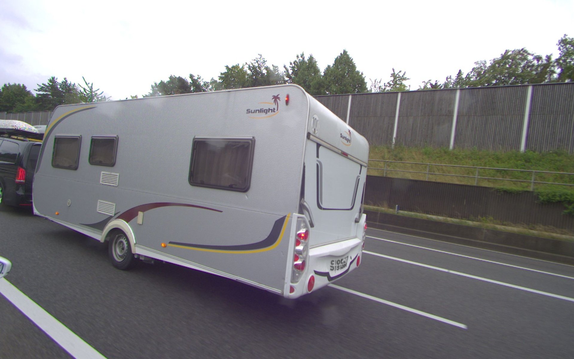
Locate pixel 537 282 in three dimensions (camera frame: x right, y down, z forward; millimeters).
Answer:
(6454, 2362, 7658)

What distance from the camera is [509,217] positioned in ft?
47.9

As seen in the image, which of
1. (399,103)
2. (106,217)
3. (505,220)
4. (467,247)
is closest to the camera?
(399,103)

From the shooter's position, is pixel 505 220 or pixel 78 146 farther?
pixel 505 220

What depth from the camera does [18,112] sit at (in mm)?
66894

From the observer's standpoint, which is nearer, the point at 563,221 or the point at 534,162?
the point at 563,221

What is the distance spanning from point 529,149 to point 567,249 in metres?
8.50

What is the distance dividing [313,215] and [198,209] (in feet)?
4.82

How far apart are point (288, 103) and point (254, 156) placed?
2.14 feet

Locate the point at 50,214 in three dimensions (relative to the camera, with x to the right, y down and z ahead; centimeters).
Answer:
(-463, 51, 574)

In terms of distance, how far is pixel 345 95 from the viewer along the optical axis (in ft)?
8.76

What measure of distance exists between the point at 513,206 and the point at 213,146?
53.6ft

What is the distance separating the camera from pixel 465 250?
12.2 meters

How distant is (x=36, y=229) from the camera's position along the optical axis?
19.8 feet

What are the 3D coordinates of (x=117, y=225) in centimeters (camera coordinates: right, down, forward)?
(-249, 53, 430)

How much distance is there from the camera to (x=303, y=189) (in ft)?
9.62

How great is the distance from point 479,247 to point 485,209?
2.54m

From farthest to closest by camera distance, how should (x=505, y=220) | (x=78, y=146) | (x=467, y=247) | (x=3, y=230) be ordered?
1. (x=505, y=220)
2. (x=467, y=247)
3. (x=3, y=230)
4. (x=78, y=146)

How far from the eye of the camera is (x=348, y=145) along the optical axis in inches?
103

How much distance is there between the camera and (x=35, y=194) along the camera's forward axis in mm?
6285

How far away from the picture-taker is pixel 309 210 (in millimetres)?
2767

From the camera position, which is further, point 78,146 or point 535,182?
point 535,182

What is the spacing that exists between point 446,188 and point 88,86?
59292 millimetres
